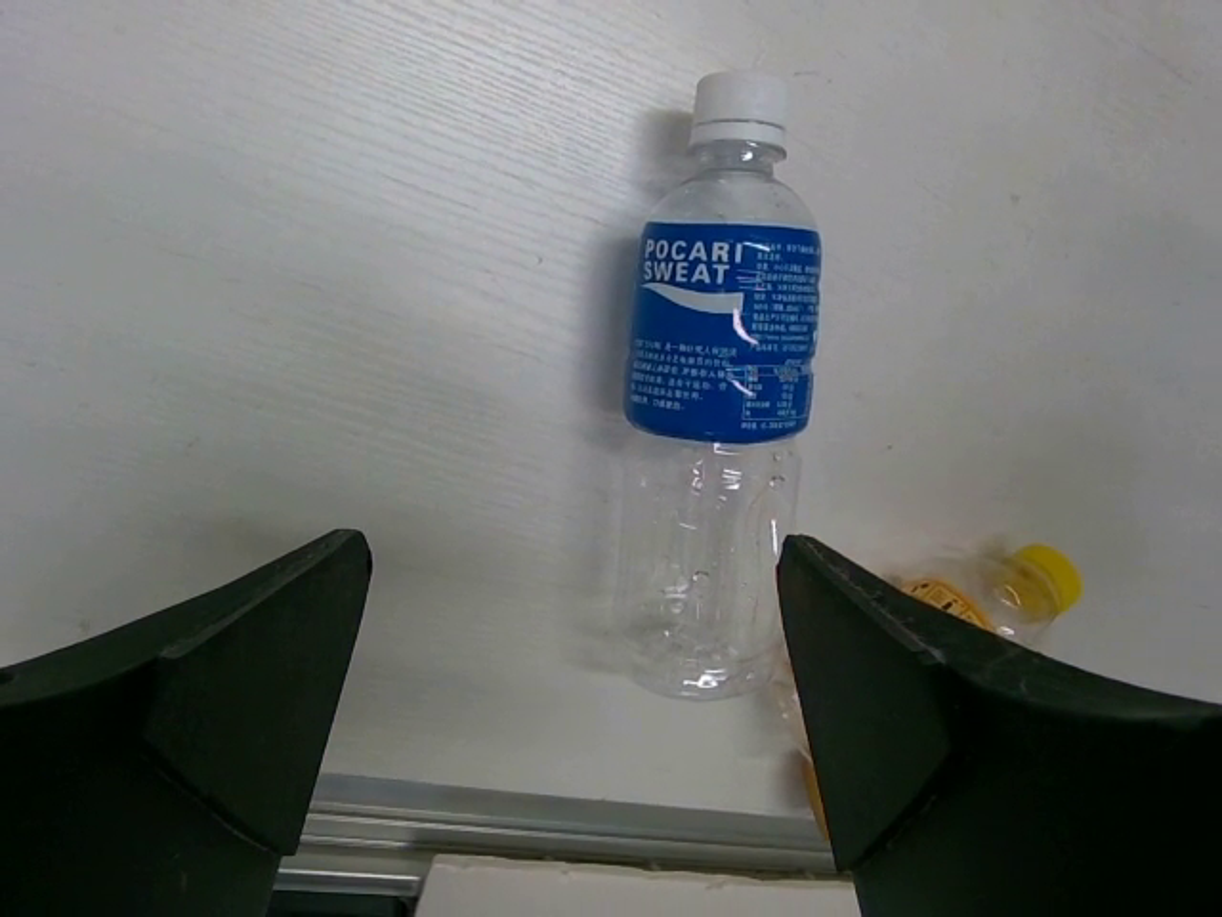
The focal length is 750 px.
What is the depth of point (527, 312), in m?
0.267
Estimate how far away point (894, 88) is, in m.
0.288
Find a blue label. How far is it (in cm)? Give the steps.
Position in the image: (728, 295)
Edge pixels: (715, 439), (731, 226)
Size in the image = sqrt((731 - 715)^2 + (439 - 226)^2) = 214 px
Physical size ≈ 6.5 cm
Distance = focal length * physical size / size in the image = 750 * 6.5 / 214 = 22.8 cm
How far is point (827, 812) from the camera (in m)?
0.118
